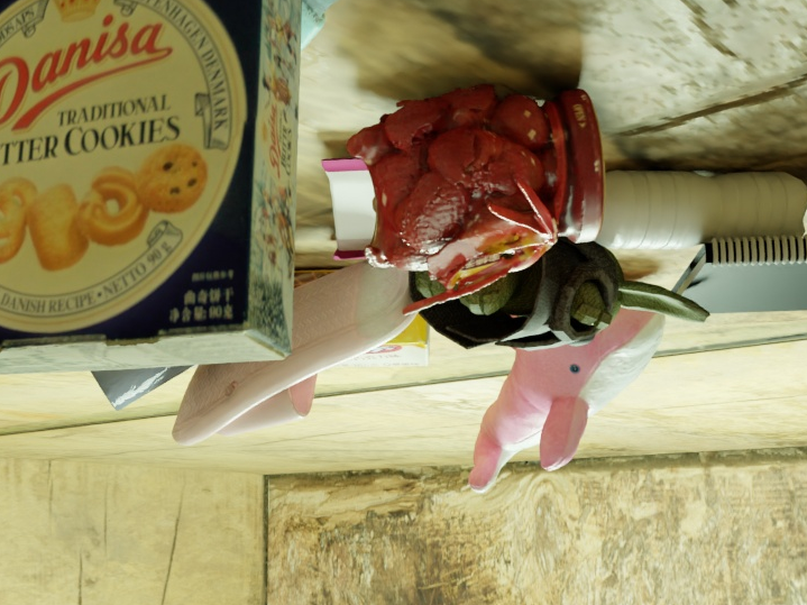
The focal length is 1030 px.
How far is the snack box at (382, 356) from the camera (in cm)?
83.9
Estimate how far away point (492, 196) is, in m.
0.42
